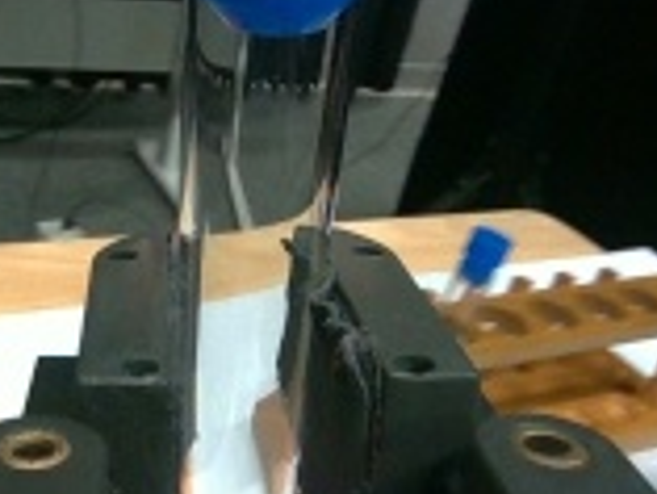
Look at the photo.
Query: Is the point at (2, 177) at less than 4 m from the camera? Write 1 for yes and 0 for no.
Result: 1
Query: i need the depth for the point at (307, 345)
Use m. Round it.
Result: Approx. 0.08 m.
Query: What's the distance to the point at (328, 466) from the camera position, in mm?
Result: Approx. 81 mm.
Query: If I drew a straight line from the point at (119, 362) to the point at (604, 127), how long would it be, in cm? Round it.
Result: Approx. 154 cm.
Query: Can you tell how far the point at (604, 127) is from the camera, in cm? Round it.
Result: Approx. 153 cm.
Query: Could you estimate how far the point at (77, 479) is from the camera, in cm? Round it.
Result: Approx. 6 cm.
